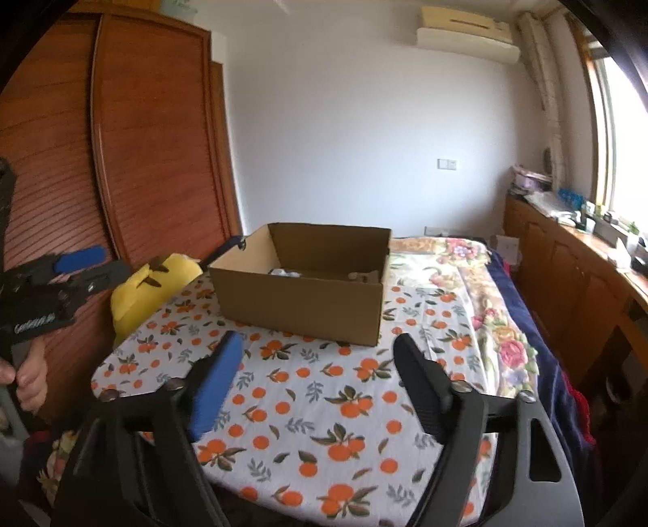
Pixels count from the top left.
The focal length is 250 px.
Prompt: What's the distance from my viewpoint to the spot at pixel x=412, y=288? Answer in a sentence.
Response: The spot at pixel x=412, y=288 appears at a camera distance of 21 inches.

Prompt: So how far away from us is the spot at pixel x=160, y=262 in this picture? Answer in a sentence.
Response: The z-distance from the camera to the spot at pixel x=160, y=262 is 30 inches.

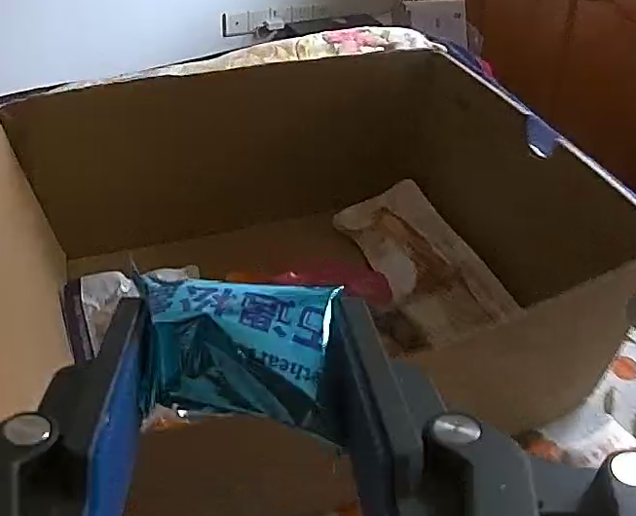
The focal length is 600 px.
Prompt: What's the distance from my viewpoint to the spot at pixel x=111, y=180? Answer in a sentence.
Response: The spot at pixel x=111, y=180 appears at a camera distance of 14 inches.

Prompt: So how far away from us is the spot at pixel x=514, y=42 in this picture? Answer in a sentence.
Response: The z-distance from the camera to the spot at pixel x=514, y=42 is 69 inches.

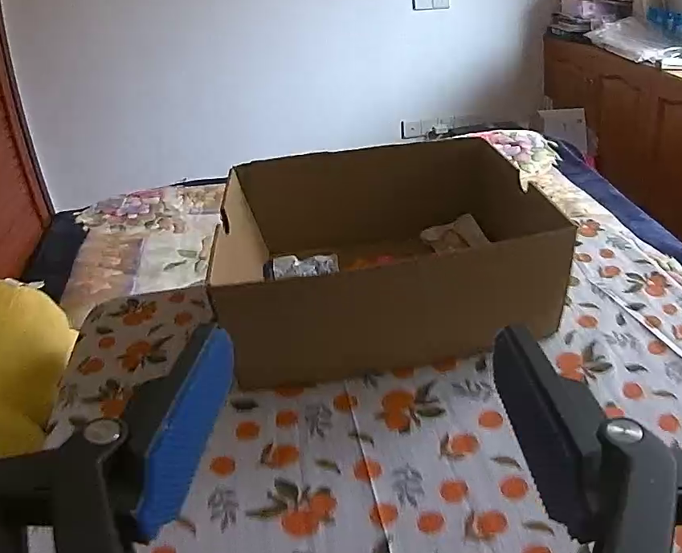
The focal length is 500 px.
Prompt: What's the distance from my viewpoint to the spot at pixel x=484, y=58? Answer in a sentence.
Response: The spot at pixel x=484, y=58 appears at a camera distance of 82 inches.

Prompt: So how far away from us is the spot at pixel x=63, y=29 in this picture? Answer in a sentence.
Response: The z-distance from the camera to the spot at pixel x=63, y=29 is 66 inches.

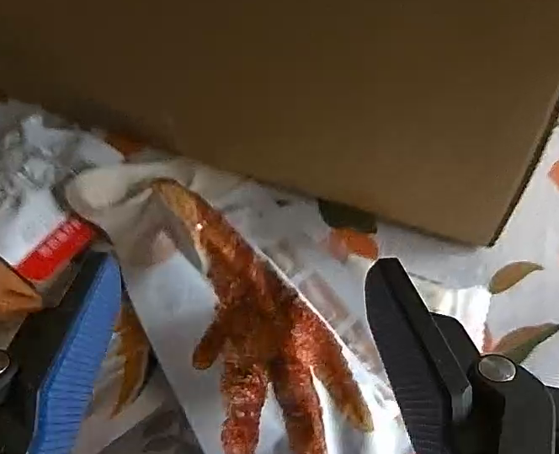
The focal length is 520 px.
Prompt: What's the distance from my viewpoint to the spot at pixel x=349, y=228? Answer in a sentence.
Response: The spot at pixel x=349, y=228 appears at a camera distance of 7 inches.

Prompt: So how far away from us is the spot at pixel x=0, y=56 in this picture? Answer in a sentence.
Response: The z-distance from the camera to the spot at pixel x=0, y=56 is 8 inches.

